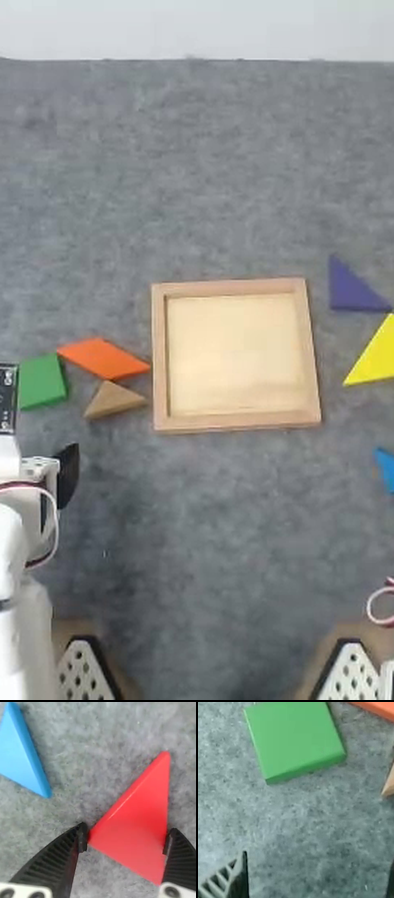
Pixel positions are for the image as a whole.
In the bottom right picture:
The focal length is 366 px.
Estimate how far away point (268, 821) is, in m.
0.143
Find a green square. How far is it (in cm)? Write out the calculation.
Position in the image: (295, 732)
Opposite edges: (254, 747), (334, 721)
Apparent size = √((334 − 254)² + (747 − 721)²) = 84 px
True size ≈ 3.2 cm
Depth = focal length × true size / apparent size = 366 × 3.2 / 84 = 13.9 cm
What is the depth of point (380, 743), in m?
0.146
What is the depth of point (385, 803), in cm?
14.0
